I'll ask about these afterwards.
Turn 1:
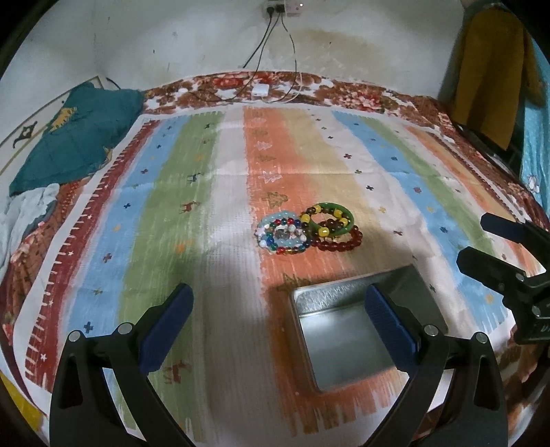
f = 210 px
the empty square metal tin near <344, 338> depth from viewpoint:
202 millimeters.
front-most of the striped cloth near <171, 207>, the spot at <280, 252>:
The spot at <280, 252>.
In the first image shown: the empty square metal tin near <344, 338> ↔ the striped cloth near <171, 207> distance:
318 millimeters.
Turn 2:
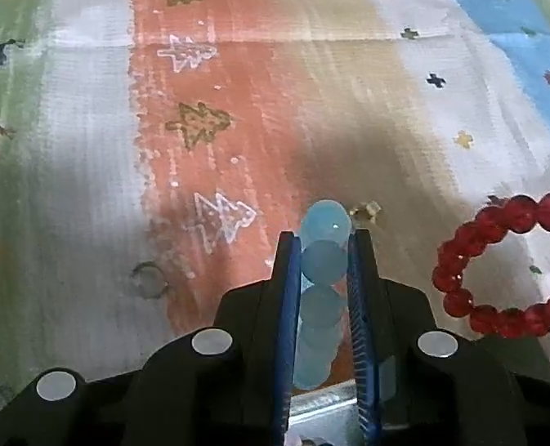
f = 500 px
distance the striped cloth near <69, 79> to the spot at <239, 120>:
125 millimeters.
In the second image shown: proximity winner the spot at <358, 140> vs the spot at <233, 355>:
The spot at <233, 355>.
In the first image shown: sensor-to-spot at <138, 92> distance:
645 millimeters.
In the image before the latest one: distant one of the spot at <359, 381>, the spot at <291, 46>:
The spot at <291, 46>.
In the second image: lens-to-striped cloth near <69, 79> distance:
321 millimeters.
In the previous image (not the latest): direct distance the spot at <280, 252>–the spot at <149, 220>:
218 millimeters.
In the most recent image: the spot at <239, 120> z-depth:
330 millimeters.
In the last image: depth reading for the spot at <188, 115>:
326 millimeters.
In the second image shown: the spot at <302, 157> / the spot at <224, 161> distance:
51 millimeters.
